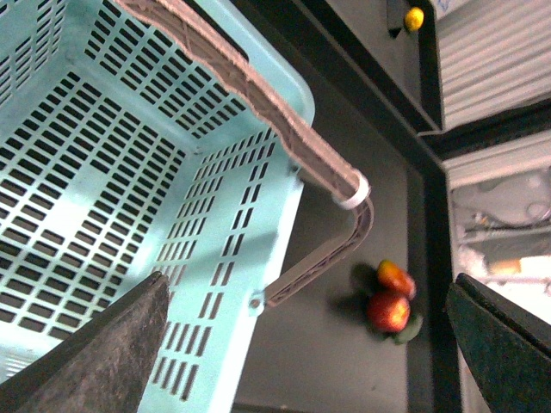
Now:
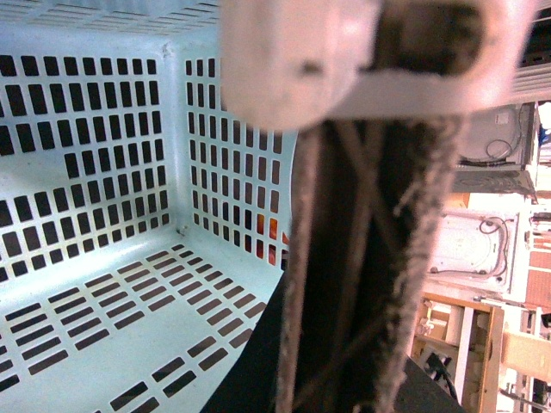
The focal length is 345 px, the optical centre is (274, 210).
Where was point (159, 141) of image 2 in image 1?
hidden
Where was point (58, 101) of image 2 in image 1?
hidden
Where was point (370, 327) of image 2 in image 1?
on the gripper
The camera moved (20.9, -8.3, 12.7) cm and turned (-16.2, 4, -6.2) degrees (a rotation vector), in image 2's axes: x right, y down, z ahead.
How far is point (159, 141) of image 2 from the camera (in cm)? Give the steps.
In image 1: hidden, so can't triangulate
Estimated depth ≈ 32.7 cm
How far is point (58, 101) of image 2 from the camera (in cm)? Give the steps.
In image 1: hidden, so can't triangulate
Estimated depth ≈ 25.6 cm
